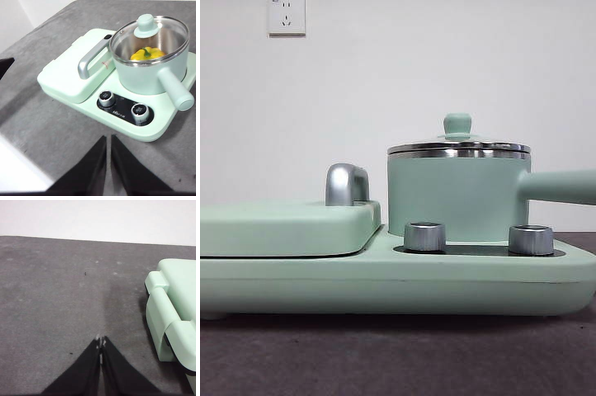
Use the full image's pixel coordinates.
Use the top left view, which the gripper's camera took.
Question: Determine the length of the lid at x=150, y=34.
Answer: Approximately 15.5 centimeters.

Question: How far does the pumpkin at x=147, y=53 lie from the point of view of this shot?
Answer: 39.5 centimeters, roughly.

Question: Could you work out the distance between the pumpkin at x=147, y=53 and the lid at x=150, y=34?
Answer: Roughly 5.0 centimeters.

